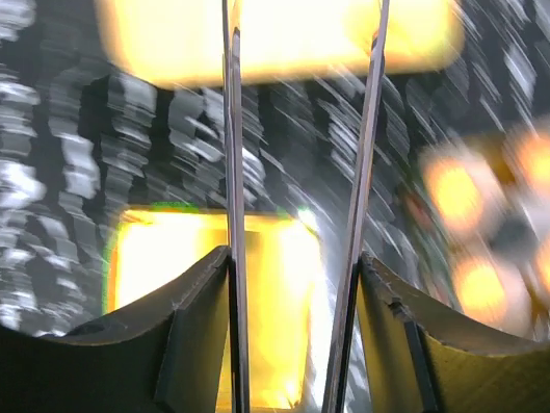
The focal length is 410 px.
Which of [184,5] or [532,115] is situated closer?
[184,5]

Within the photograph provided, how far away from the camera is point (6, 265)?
357 mm

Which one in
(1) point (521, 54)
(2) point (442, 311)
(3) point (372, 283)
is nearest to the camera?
(2) point (442, 311)

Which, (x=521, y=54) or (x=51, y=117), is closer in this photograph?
(x=51, y=117)

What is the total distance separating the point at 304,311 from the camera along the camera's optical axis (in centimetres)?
37.3

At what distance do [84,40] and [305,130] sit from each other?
0.685 ft

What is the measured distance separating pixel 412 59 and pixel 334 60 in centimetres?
7.7

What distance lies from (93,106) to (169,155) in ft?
0.256

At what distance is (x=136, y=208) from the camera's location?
365 mm

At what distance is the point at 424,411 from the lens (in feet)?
0.219

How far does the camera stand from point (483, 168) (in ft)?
1.225

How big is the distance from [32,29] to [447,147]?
0.389 meters

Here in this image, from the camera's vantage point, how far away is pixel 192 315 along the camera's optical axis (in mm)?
94

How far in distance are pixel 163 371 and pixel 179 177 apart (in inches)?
11.97

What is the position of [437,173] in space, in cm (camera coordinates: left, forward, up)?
(-15.6, 38.0, 3.2)

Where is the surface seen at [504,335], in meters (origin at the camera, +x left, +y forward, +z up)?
(-0.044, 0.074, -0.025)

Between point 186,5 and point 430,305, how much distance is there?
361 millimetres

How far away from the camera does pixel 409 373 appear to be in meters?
0.077

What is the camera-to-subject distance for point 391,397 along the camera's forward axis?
3.61 inches

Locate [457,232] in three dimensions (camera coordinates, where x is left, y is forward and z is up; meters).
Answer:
(-0.171, 0.368, -0.024)

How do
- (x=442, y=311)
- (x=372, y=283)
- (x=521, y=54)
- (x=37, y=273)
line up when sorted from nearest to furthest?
(x=442, y=311)
(x=372, y=283)
(x=37, y=273)
(x=521, y=54)

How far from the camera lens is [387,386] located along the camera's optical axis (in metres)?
0.097

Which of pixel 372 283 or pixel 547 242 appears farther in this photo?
pixel 547 242
